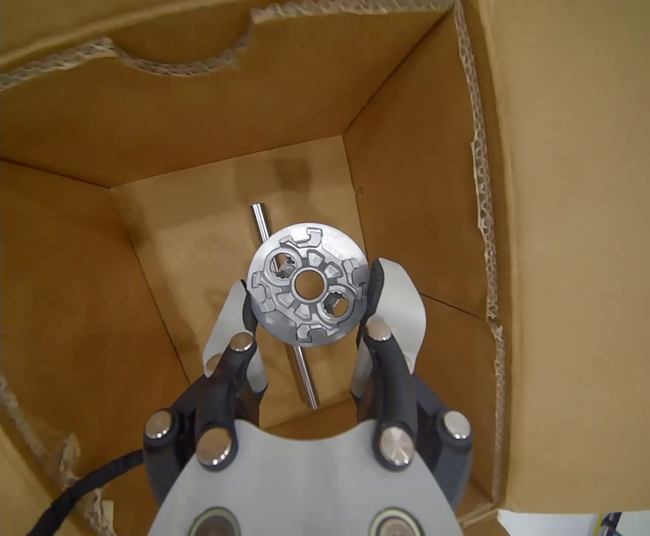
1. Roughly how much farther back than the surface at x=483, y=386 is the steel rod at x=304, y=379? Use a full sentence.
Along the optical axis, the steel rod at x=304, y=379 is offset behind the surface at x=483, y=386 by 4.9 inches.
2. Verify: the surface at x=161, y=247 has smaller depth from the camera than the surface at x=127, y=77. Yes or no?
no
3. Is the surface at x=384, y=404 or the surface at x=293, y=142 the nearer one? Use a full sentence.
Looking at the surface at x=384, y=404 and the surface at x=293, y=142, the camera sits closer to the surface at x=384, y=404.
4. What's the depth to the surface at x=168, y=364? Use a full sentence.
The image puts the surface at x=168, y=364 at a depth of 8.8 inches.
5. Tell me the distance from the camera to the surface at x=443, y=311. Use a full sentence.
The estimated depth of the surface at x=443, y=311 from the camera is 6.4 inches.
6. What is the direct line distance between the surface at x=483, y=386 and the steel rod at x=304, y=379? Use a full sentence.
The distance of the surface at x=483, y=386 from the steel rod at x=304, y=379 is about 6.9 inches.
